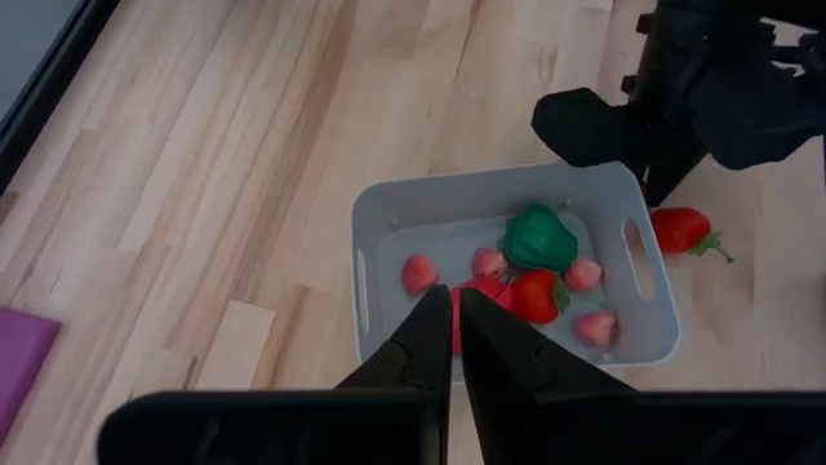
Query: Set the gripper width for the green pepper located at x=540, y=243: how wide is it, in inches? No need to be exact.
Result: 2 inches.
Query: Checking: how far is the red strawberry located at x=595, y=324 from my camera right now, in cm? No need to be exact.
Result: 31 centimetres.
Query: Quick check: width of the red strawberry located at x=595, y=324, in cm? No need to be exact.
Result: 3 centimetres.
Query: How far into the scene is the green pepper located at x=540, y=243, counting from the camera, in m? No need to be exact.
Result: 0.31 metres.
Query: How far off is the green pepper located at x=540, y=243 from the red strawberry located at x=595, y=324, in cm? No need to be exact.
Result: 7 centimetres.
